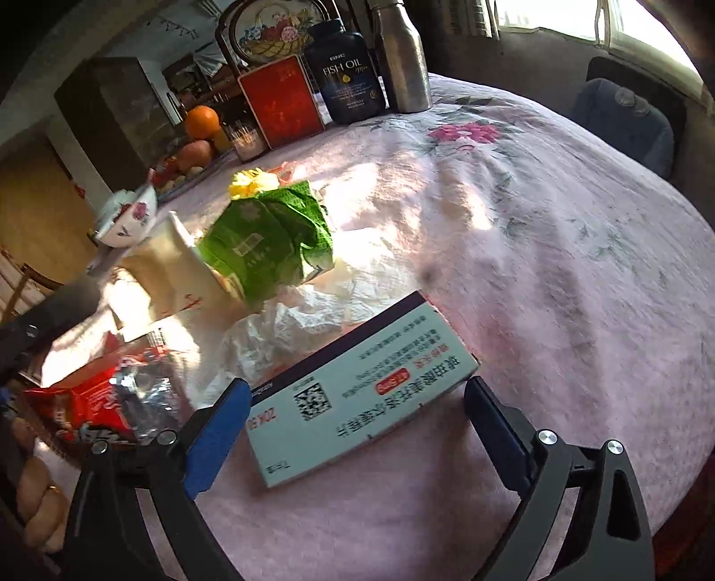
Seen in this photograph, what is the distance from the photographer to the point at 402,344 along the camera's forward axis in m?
0.112

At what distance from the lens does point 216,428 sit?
80 mm

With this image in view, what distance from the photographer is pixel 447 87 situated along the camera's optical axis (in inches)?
14.59

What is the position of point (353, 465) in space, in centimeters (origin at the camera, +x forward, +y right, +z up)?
(10.6, -0.2, -7.0)

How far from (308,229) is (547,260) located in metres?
0.136

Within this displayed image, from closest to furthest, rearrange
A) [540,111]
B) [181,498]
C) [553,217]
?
1. [181,498]
2. [553,217]
3. [540,111]

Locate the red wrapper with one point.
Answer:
(103,402)

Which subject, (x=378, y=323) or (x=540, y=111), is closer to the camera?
(x=378, y=323)

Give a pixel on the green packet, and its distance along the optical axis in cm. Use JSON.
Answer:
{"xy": [273, 237], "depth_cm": 13.4}

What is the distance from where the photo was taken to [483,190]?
0.183 meters

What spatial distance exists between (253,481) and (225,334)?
8.2 centimetres

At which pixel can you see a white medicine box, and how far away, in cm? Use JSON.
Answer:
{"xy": [358, 398], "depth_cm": 10.5}

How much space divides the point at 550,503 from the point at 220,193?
1.410ft

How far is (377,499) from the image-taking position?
0.094 m

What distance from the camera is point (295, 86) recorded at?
306 mm

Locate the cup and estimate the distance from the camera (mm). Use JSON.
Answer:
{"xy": [179, 273], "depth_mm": 140}

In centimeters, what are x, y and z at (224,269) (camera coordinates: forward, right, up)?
(15.2, -8.2, 2.1)

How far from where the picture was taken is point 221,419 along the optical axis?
3.31 inches

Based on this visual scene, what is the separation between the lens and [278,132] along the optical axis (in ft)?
1.187

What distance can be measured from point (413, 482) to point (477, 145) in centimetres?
28.7

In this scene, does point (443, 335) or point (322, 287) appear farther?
point (322, 287)
